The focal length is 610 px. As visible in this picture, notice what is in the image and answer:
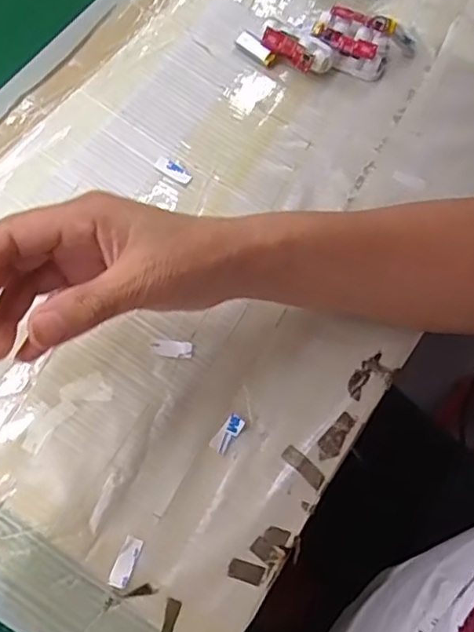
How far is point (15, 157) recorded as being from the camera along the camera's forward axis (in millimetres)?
416

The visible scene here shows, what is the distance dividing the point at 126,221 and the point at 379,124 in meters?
0.26

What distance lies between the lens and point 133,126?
439mm

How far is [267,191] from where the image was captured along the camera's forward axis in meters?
0.43

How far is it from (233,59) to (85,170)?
152mm

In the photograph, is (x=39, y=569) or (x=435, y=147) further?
(x=435, y=147)

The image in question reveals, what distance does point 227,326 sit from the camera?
39.0cm

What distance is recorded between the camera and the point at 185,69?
18.28 inches

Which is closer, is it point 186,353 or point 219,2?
point 186,353

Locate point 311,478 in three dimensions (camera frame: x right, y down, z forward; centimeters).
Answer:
(4.4, 9.7, 36.2)

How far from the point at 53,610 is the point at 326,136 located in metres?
0.36

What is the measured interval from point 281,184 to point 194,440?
191 millimetres

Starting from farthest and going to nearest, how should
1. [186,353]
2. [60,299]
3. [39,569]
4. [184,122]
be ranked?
[184,122] → [186,353] → [39,569] → [60,299]

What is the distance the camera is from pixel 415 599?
15.95 inches

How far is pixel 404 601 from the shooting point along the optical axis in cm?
41.2

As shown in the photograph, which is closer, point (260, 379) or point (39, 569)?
point (39, 569)

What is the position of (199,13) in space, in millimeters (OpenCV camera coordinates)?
(-30, -241, 485)

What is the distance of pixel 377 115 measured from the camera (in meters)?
0.47

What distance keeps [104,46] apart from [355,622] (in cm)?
46.0

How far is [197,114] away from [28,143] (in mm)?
123

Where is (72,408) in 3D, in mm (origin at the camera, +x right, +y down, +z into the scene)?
(-99, 56, 363)

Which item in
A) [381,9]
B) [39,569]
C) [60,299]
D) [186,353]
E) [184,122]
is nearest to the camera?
[60,299]

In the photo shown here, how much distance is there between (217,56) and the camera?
1.552ft
